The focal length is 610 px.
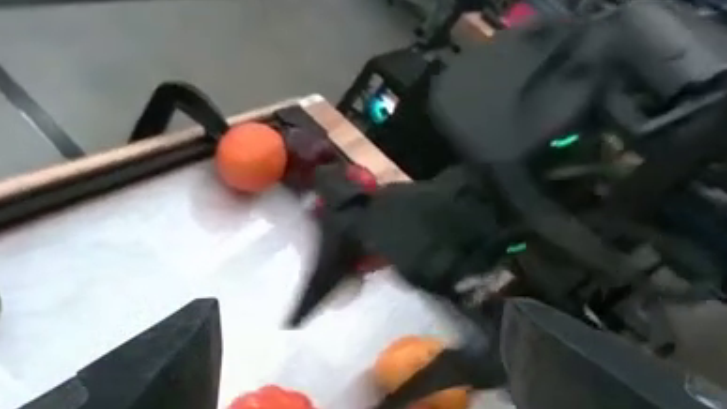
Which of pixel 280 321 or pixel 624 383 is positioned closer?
pixel 624 383

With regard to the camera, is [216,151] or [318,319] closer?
[318,319]

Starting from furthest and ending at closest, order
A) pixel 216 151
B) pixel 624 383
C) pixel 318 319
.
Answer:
pixel 216 151
pixel 318 319
pixel 624 383

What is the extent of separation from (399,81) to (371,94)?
0.14m

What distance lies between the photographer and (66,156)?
1.69 m

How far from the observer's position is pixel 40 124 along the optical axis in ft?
5.63

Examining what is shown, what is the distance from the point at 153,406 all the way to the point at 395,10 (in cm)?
484.6

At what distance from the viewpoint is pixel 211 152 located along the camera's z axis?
25.76 inches

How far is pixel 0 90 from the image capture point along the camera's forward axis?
1722 millimetres

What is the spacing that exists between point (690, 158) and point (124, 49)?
2.27m

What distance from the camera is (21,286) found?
1.378 feet

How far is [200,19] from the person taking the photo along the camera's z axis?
2767 millimetres

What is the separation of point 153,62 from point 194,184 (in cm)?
188.2

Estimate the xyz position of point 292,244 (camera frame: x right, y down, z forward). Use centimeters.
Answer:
(-7.7, 4.3, 64.0)

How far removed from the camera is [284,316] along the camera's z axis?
1.834 feet

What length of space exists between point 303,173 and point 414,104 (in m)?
1.40

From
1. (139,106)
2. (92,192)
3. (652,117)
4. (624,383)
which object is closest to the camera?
(624,383)

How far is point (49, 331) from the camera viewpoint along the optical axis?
410 millimetres

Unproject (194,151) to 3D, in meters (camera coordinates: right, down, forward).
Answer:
(-0.180, -0.057, 0.633)

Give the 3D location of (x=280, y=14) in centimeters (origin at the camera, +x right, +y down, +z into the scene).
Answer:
(-46.9, -105.7, 338.2)

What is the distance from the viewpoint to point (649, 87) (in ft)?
1.04

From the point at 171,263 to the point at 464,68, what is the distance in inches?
13.15

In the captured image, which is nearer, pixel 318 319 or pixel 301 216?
pixel 318 319
